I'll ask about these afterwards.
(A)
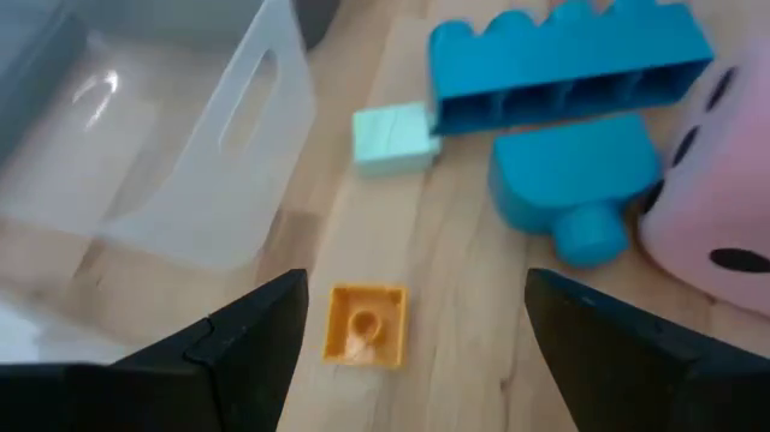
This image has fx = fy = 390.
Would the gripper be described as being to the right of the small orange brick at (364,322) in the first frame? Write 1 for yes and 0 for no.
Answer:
1
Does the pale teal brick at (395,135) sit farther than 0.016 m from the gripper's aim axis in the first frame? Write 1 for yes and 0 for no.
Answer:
1
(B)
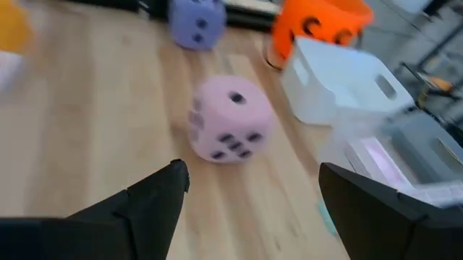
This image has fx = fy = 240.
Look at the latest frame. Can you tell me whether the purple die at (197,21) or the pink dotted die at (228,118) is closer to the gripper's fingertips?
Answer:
pink dotted die
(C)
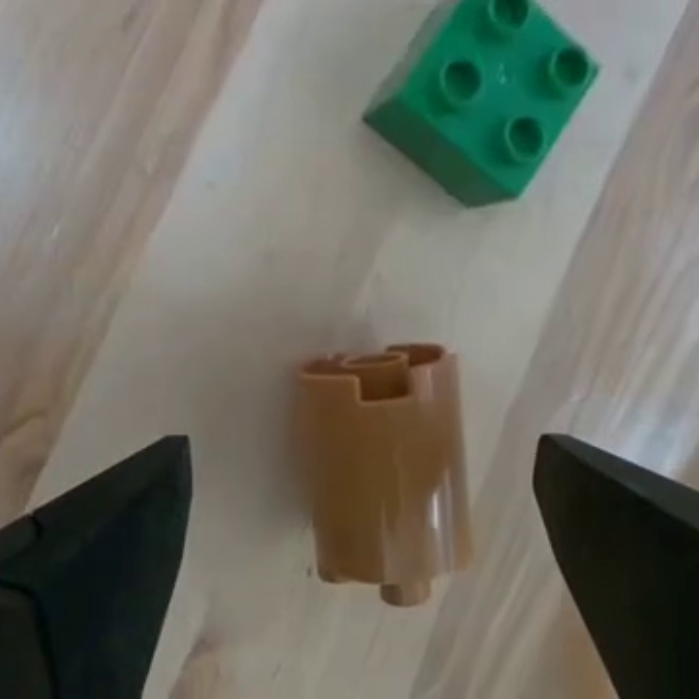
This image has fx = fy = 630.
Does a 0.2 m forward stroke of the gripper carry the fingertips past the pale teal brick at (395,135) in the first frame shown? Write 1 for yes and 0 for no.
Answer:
1
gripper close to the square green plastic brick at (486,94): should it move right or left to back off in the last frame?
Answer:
left
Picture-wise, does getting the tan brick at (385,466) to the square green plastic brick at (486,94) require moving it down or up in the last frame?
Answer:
up
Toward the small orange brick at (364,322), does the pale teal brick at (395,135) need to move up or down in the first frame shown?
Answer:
down
